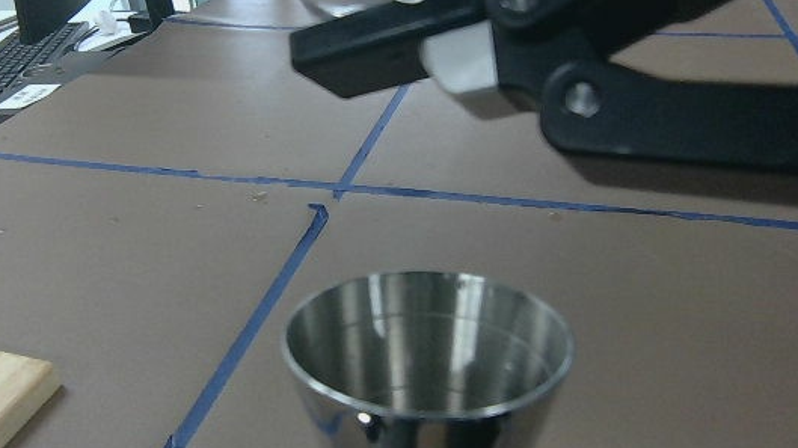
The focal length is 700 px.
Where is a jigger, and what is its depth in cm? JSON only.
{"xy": [451, 439], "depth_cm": 15.4}
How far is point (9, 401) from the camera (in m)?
0.363
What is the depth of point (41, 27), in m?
0.862
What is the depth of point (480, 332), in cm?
19.5
